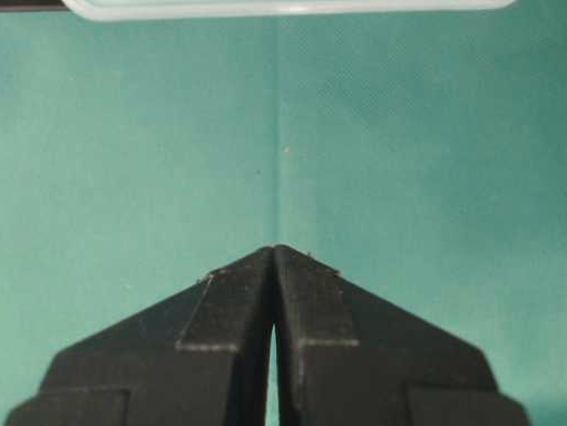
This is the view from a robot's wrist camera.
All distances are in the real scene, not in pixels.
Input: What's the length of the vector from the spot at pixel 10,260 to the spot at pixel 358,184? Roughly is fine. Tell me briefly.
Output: Around 15 centimetres, point to point.
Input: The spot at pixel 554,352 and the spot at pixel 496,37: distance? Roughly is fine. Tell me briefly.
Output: ~15 centimetres
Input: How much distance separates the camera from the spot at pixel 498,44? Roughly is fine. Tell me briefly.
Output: About 31 centimetres.
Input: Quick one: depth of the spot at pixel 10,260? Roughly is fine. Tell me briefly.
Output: Close to 29 centimetres.
